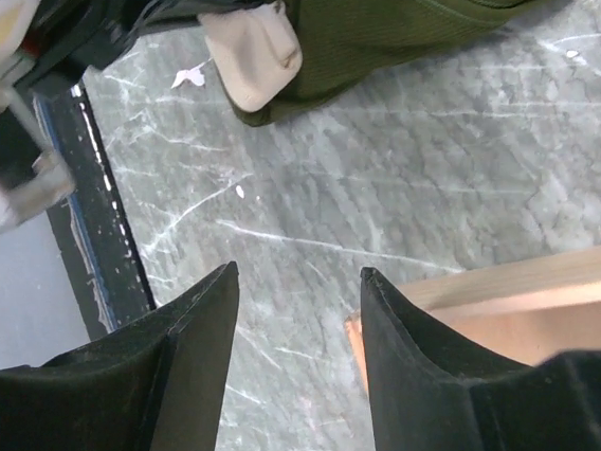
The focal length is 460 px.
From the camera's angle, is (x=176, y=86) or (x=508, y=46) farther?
(x=176, y=86)

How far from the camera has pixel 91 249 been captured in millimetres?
423

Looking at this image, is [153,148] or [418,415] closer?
[418,415]

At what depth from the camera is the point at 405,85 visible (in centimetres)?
21.5

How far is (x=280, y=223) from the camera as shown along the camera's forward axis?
282 millimetres

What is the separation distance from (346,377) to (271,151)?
0.467 feet

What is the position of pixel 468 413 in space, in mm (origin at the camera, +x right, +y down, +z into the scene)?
(17, 19, 46)

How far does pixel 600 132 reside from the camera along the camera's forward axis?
17.2 cm

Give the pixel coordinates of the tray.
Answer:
(598, 262)

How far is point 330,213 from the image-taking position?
10.15 inches

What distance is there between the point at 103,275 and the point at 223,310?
337 mm

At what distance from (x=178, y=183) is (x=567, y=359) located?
32.1 cm

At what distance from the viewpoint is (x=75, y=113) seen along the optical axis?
15.48 inches

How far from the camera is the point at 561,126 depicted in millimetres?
180

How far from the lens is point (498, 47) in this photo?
0.19 meters

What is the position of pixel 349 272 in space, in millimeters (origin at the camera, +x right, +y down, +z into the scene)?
(28, 26, 258)

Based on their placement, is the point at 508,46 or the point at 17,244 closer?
the point at 508,46

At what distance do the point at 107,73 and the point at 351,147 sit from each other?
0.23 metres
